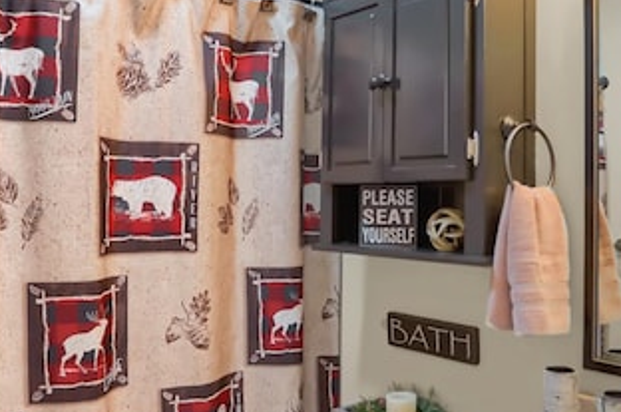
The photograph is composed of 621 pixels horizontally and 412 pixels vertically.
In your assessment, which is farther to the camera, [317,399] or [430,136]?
[317,399]

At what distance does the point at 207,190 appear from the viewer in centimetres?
190

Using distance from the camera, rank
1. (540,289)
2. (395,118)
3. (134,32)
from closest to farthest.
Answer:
1. (540,289)
2. (395,118)
3. (134,32)

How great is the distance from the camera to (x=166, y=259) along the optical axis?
1.83 m

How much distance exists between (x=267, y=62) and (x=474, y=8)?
31.5 inches

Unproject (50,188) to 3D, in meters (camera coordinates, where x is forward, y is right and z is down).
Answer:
(1.68, -0.63, -0.04)

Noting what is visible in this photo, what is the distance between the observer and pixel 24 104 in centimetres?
167

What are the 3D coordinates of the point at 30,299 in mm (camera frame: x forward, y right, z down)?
(1658, -666, 230)

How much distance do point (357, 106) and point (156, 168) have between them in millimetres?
586

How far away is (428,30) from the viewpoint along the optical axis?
4.68 feet

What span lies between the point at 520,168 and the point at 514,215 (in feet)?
0.63

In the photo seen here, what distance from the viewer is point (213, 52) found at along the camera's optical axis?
1.92 meters

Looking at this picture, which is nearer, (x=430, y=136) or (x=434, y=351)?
(x=430, y=136)

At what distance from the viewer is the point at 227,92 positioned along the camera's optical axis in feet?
6.42

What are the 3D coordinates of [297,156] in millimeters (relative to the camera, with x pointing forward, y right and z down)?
(2006, -31, -152)

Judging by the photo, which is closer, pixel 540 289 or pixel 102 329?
pixel 540 289

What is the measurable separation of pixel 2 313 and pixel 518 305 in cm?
120

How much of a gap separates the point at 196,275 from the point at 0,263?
0.48 metres

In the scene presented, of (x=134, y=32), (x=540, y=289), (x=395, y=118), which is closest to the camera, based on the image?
(x=540, y=289)

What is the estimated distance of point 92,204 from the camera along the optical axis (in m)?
1.72

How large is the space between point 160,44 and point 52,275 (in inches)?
26.4

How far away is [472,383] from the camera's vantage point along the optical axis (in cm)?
158

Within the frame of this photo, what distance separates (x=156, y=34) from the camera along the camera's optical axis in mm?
1838
